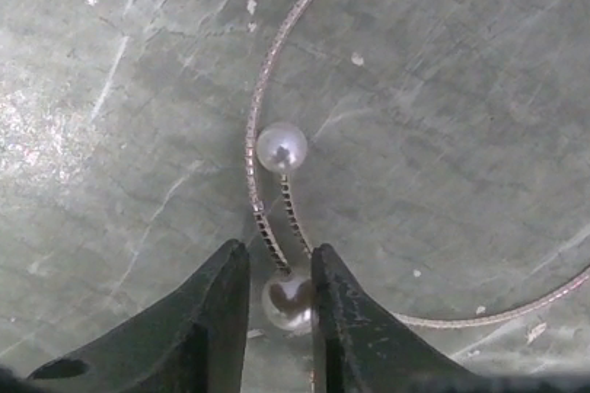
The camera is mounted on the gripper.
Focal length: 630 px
Set the gripper width for the bead @ x=281, y=147: how wide is it? I'd put it at 1.2 cm.
What is the distance between the camera and the bead @ x=281, y=147? Maybe 14.9 cm.
